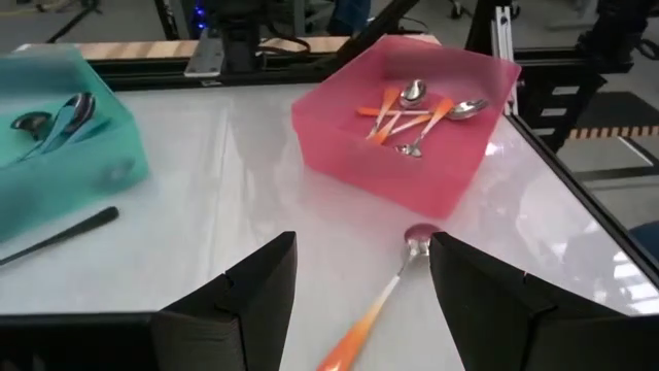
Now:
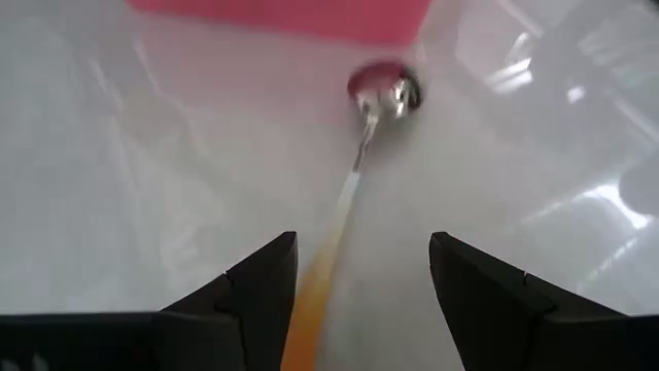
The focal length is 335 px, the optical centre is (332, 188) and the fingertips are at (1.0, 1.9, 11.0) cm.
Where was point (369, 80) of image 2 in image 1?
[416, 233]
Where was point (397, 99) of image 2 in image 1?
[428, 246]
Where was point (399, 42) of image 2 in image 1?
[439, 216]
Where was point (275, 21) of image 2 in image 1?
[375, 189]
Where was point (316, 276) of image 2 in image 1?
[355, 332]
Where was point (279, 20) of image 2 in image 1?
[377, 190]
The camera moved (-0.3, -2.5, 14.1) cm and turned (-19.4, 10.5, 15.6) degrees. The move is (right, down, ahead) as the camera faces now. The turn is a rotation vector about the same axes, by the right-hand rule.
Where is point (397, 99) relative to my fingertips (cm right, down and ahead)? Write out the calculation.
Match in image 1: (428, 246)
Lens distortion: small
Without the rotation = (428, 246) rotated by (19.4, -10.5, -15.6) degrees = (361, 113)
Parallax in x = 361 - 397 = -36 px
Pixels from centre = 361 - 332 = 29 px
Depth = (focal length * move right - pixels from centre * move ahead) / parallax = (335 * (-0.3) - 29 * 14.1) / (-36) = (-100.5 - 408.9) / (-36) = -509.4 / (-36) = 14.1 cm
Right of the camera = (x - centre x) * depth / focal length = (397 - 332) * 14.1 / 335 = 2.7 cm
Down from the camera = (y - centre y) * depth / focal length = (99 - 188) * 14.1 / 335 = -3.7 cm
From the fingertips = (right, down, depth) - fingertips = (2.7, -3.7, 14.1) - (1.0, 1.9, 11.0) = (1.7, -5.6, 3.1) cm
Would closing now pinch that exact spot? no
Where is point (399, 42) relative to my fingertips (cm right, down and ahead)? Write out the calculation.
Match in image 1: (439, 216)
Lens distortion: small
Without the rotation = (439, 216) rotated by (19.4, -10.5, -15.6) degrees = (366, 81)
Parallax in y = 81 - 42 = 39 px
Pixels from centre = 81 - 188 = -107 px
Depth = (focal length * move down - pixels from centre * move ahead) / parallax = (335 * (-2.5) - (-107) * 14.1) / 39 = (-837.5 - (-1508.7)) / 39 = 671.2 / 39 = 17.2 cm
Right of the camera = (x - centre x) * depth / focal length = (399 - 332) * 17.2 / 335 = 3.4 cm
Down from the camera = (y - centre y) * depth / focal length = (42 - 188) * 17.2 / 335 = -7.5 cm
From the fingertips = (right, down, depth) - fingertips = (3.4, -7.5, 17.2) - (1.0, 1.9, 11.0) = (2.4, -9.4, 6.2) cm
Would closing now pinch that exact spot? no
